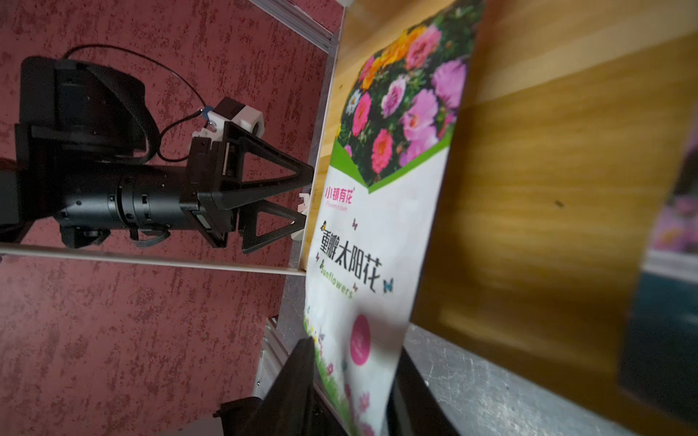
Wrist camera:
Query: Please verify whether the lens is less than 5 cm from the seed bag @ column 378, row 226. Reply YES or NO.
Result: NO
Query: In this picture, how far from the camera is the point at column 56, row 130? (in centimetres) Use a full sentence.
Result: The point at column 56, row 130 has a depth from the camera of 18.9 cm.
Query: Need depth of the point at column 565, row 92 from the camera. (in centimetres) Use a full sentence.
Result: In this image, the depth of the point at column 565, row 92 is roughly 6.2 cm.
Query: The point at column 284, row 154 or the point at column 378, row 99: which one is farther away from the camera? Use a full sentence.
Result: Between the point at column 284, row 154 and the point at column 378, row 99, the more distant from the lens is the point at column 284, row 154.
